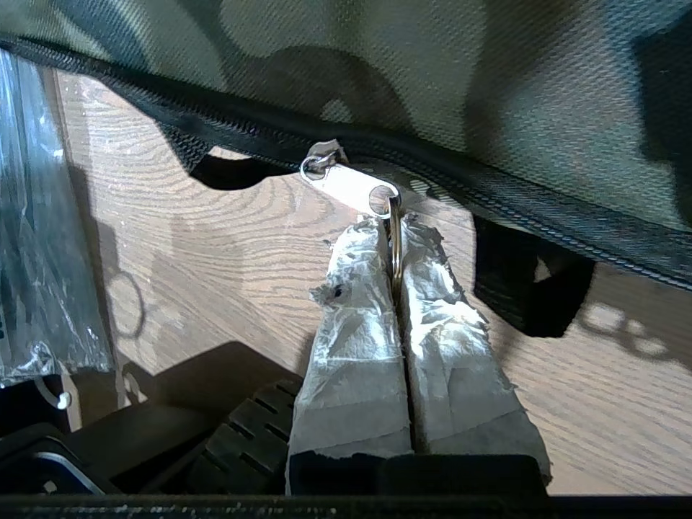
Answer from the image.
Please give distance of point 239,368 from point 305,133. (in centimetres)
37.8

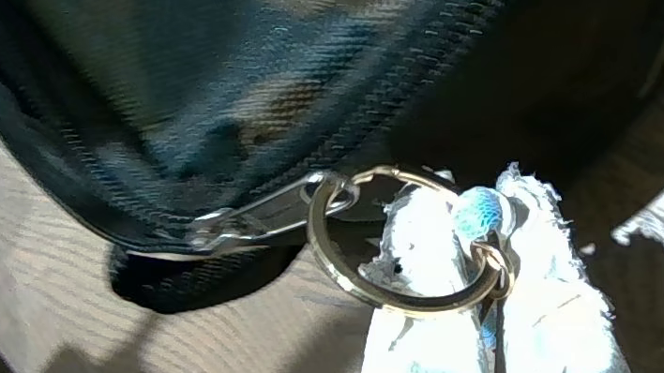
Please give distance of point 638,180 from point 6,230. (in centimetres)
40.3

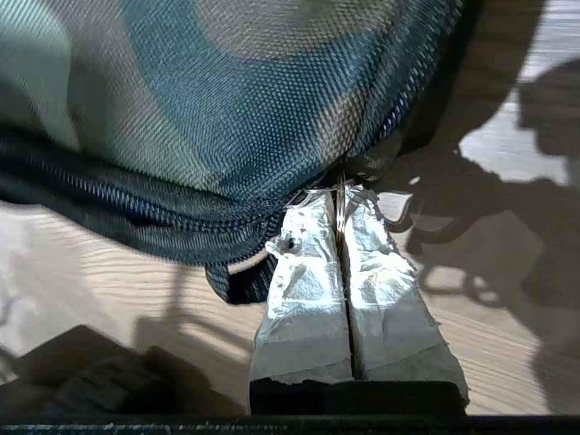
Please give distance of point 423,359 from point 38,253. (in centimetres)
52.0

